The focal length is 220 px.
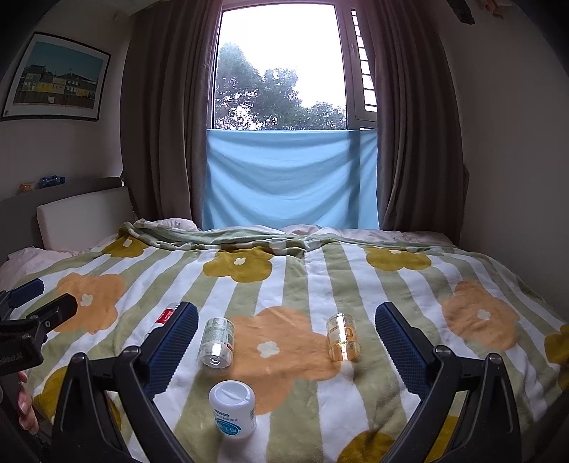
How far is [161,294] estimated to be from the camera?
55.1 cm

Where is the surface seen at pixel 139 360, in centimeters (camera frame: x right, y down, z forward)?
(-5.6, 4.5, 6.2)

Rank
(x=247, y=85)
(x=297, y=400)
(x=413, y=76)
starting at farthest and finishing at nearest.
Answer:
(x=247, y=85), (x=413, y=76), (x=297, y=400)

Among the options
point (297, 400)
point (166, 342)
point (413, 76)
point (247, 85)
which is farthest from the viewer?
point (247, 85)

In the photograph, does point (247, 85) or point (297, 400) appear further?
point (247, 85)

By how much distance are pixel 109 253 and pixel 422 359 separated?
0.982m

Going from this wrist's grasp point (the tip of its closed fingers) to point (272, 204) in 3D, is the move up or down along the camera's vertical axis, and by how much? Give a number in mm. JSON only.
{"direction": "up", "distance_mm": 265}

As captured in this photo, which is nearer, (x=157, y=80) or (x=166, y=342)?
(x=166, y=342)

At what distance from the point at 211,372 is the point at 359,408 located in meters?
0.252

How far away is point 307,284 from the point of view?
623 mm

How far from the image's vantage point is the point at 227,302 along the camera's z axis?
54.3cm

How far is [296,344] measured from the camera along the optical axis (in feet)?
1.310

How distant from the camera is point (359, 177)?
1222 millimetres

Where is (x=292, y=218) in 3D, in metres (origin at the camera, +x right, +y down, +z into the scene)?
(0.045, -0.144, 1.303)

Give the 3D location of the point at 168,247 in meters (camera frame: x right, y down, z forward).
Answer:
(-0.487, 0.018, 0.825)

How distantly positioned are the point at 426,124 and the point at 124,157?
1810mm

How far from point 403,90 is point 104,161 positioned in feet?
5.873

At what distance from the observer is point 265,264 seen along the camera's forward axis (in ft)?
2.378

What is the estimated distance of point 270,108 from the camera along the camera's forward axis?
115.2 cm

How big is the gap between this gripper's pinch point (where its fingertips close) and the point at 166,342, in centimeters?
7.4

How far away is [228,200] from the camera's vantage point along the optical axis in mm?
1293

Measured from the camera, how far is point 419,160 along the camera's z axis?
38.41 inches

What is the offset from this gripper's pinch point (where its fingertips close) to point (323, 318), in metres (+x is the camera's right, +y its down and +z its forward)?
(0.087, 0.137, 0.347)

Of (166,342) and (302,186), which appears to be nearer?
(166,342)

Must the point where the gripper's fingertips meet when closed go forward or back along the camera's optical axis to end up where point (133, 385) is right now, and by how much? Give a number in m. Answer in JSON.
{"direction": "back", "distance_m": 0.081}

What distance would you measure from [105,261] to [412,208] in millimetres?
1489

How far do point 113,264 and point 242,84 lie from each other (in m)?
1.228
